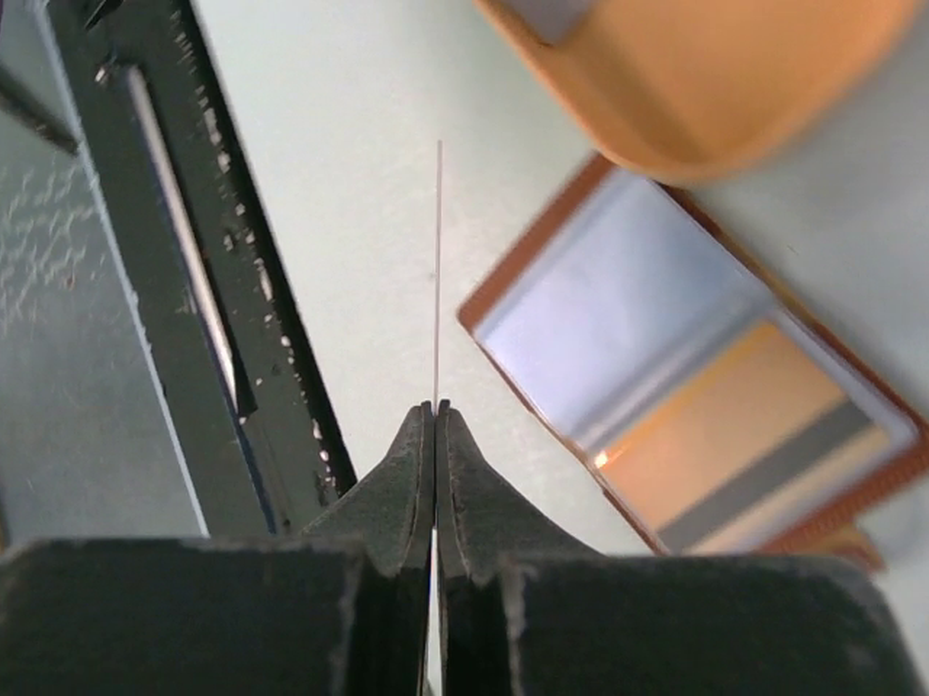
### Does the card holder at 733,427 have a width below 20 centimetres? Format: JSON
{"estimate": true}

### camera fixed. does the card holder at 733,427 move left or right to get centred horizontally? Format: JSON
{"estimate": "left"}

### right or left: where does the card holder at 733,427 have to go to get to the grey credit card at 550,29? Format: JSON
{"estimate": "left"}

### Which is it in the photo: is the grey credit card at 550,29 to the left or to the right of the orange tray at 691,83? Format: JSON
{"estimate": "left"}

### To drag the orange tray at 691,83 across to the card holder at 733,427, does it go up or down in the image? Format: JSON
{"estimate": "down"}

